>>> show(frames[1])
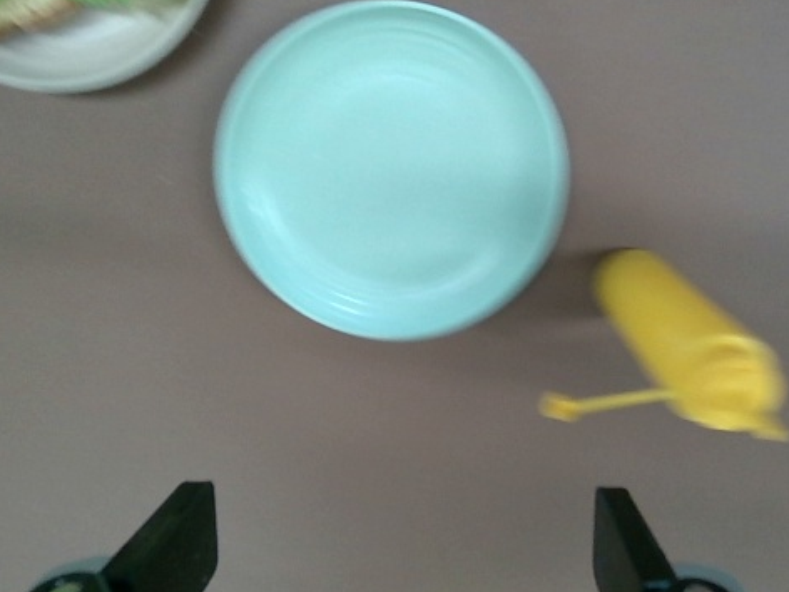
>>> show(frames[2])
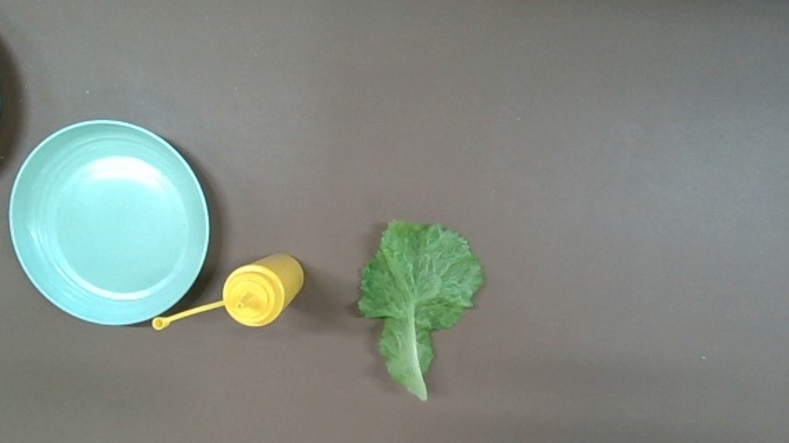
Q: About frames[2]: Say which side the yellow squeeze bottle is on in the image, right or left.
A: left
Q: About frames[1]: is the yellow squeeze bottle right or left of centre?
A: right
